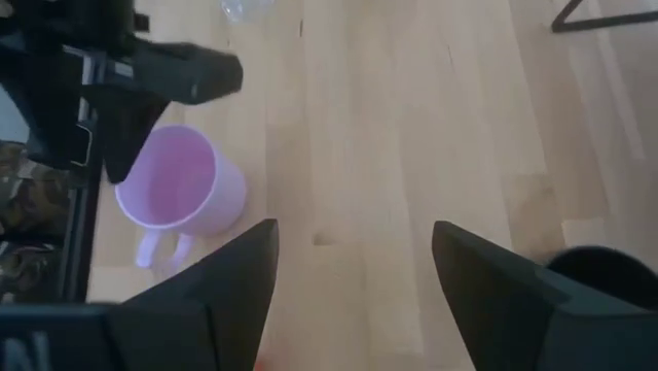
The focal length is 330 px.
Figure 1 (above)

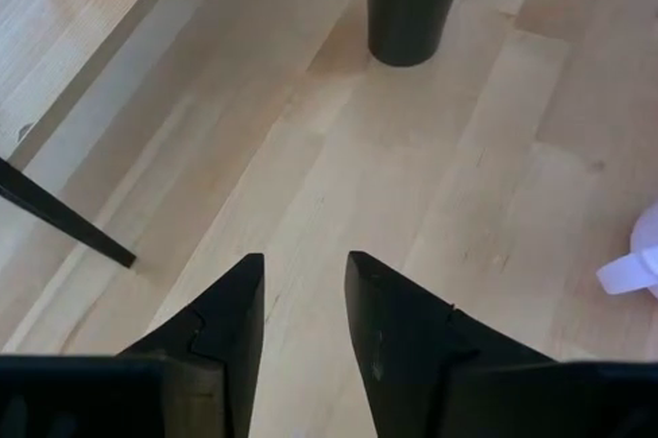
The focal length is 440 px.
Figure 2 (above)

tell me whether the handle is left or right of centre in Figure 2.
right
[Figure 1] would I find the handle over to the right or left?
left
